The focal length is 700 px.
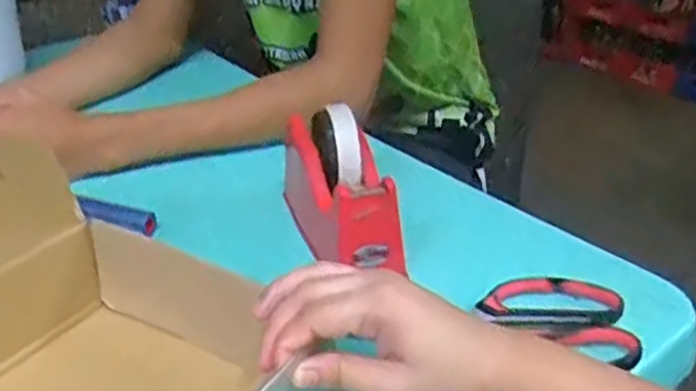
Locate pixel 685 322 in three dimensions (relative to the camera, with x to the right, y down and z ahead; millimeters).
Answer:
(235, 89, 491)

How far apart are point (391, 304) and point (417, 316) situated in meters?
0.01

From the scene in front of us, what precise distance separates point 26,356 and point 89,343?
0.04 metres

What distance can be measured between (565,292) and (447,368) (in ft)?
0.60

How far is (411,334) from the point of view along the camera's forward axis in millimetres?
367

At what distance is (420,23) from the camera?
862mm

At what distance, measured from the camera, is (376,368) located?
0.37 m

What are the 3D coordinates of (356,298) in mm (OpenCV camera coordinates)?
(5, 54, 370)

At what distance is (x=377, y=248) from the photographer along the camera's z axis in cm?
52.0

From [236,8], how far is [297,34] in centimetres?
11.2

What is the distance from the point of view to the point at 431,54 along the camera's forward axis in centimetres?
89.6

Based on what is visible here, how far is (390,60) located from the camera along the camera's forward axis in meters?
0.89

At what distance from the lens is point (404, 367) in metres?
0.37

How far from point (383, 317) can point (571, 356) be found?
0.344ft

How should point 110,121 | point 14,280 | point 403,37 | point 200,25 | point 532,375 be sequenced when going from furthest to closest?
point 200,25, point 403,37, point 110,121, point 14,280, point 532,375

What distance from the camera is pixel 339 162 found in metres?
0.55

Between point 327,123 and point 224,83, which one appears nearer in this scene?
point 327,123

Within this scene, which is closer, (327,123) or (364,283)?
(364,283)

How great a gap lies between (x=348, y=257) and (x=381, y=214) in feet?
0.13

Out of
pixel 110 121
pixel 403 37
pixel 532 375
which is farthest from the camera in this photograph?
pixel 403 37

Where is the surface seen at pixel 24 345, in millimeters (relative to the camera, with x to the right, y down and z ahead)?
(-210, 97, 458)

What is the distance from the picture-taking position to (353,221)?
20.21 inches
